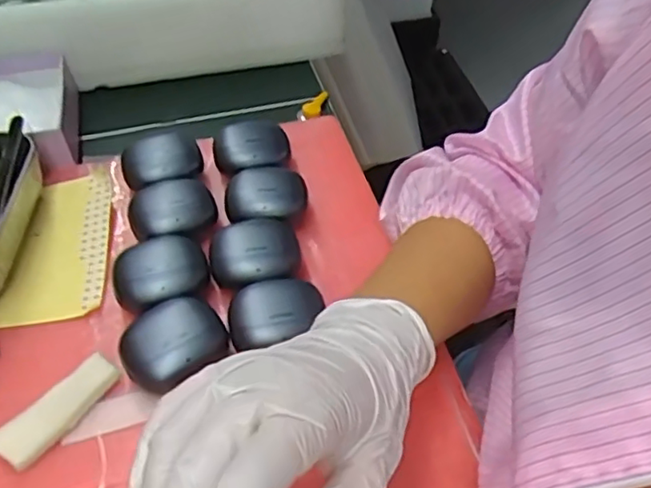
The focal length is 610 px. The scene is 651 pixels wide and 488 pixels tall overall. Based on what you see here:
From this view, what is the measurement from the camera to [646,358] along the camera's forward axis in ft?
0.711

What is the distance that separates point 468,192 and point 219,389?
194 mm

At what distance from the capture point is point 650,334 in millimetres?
218

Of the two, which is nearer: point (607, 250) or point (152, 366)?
point (607, 250)

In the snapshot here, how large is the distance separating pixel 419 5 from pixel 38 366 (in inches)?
54.11

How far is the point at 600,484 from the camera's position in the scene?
20.9 cm

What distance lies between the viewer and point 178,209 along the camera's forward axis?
0.406m

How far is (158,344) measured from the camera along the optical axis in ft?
1.101

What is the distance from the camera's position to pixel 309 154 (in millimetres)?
488

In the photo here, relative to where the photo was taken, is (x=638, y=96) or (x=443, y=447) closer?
(x=638, y=96)

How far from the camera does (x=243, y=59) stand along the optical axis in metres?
0.567

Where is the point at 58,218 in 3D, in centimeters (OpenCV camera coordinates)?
(-19.0, -1.9, 43.9)

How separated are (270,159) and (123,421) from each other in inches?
8.18

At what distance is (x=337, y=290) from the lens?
398 millimetres

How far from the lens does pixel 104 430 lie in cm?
33.4

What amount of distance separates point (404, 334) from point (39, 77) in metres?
0.415

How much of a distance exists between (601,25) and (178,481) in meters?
0.234

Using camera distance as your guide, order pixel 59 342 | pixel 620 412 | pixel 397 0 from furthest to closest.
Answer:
1. pixel 397 0
2. pixel 59 342
3. pixel 620 412

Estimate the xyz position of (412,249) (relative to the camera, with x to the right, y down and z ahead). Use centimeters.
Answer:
(5.1, 0.3, 34.9)

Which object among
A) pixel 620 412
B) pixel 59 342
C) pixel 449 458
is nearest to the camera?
pixel 620 412

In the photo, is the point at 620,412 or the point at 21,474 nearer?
the point at 620,412

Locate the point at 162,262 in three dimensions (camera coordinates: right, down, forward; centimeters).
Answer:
(-10.0, 1.1, 37.5)

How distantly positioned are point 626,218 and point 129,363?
260mm
